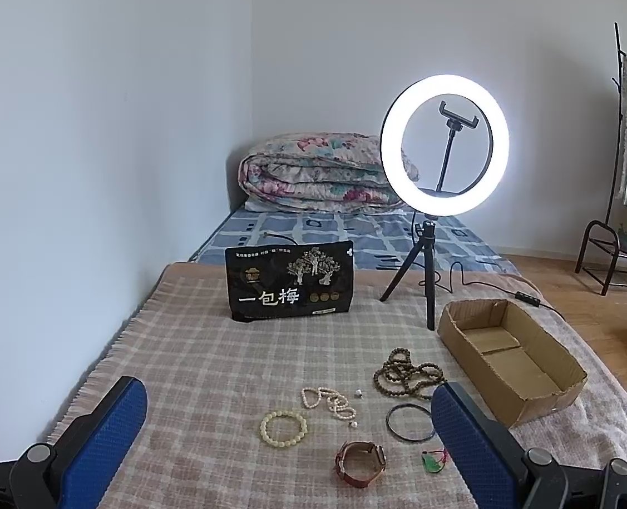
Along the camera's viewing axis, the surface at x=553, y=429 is 36.3 centimeters out.
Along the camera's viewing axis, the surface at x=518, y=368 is 49.2 centimeters out.
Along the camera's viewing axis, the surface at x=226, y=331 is 58.8 centimeters out.
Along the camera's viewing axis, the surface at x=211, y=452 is 35.0 centimeters out.
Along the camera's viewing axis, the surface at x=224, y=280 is 78.0 centimeters out.
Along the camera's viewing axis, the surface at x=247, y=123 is 164.9 centimeters out.
